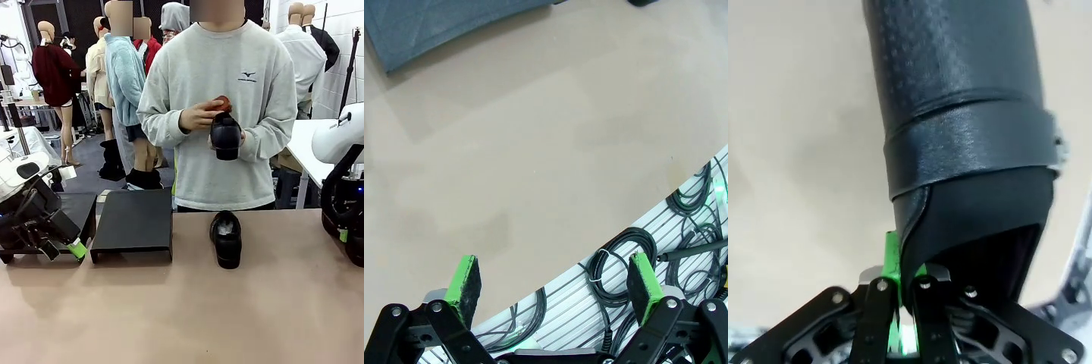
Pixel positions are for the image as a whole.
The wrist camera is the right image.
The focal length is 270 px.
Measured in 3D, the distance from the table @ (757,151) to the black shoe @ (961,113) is 24 cm.
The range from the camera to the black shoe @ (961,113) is 9 cm.
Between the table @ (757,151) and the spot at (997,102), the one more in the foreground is the spot at (997,102).
